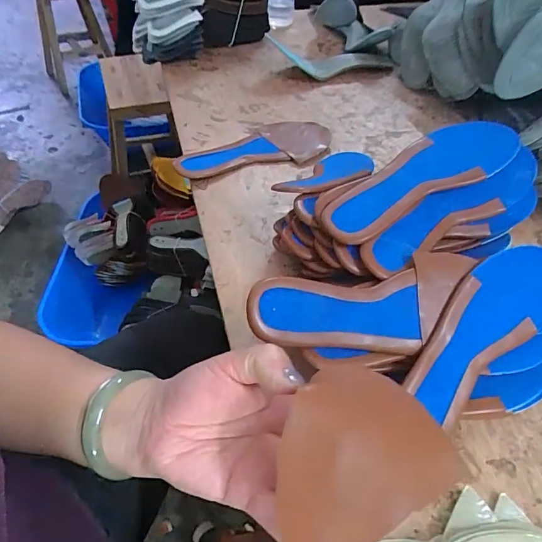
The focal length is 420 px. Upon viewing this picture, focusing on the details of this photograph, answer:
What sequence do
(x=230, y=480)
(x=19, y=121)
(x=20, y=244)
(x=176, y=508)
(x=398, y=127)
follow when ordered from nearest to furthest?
1. (x=230, y=480)
2. (x=398, y=127)
3. (x=176, y=508)
4. (x=20, y=244)
5. (x=19, y=121)

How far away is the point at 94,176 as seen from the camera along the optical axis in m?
1.673

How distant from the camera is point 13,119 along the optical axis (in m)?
2.046

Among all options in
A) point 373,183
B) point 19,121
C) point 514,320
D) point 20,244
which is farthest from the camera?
point 19,121

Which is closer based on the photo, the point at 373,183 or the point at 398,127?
the point at 373,183

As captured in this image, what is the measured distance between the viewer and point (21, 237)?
4.915ft

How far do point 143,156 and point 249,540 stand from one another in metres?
1.308

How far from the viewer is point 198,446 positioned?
0.814 ft

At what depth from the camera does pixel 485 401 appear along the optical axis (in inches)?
13.93

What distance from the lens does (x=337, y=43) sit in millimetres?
842

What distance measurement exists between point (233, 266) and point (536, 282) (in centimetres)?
28.7

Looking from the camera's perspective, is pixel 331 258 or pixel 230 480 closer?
pixel 230 480

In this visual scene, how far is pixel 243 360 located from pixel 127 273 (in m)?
1.054

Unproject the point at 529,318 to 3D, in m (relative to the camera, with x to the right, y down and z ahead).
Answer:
(0.225, 0.041, 0.368)

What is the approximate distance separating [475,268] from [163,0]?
0.673 metres

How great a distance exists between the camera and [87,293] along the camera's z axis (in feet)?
4.108

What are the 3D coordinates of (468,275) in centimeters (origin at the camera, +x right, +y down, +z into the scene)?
(17.2, 0.4, 36.7)

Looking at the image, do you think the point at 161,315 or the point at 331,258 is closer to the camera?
the point at 331,258

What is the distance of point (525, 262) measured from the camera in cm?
37.5

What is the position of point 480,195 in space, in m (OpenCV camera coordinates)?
(0.202, -0.072, 0.407)

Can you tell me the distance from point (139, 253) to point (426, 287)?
0.995 meters

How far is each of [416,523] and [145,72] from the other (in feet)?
4.628

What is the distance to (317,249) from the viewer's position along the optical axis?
39.6 centimetres
